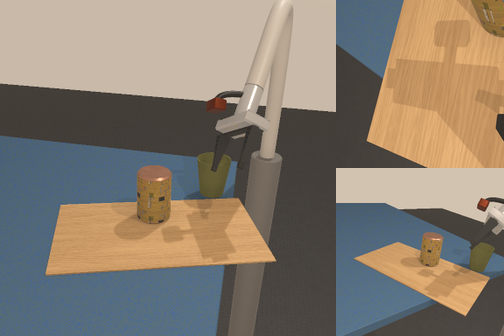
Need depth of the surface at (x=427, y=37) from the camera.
around 0.277 metres
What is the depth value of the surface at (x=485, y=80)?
around 0.222 metres
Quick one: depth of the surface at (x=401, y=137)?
around 0.269 metres
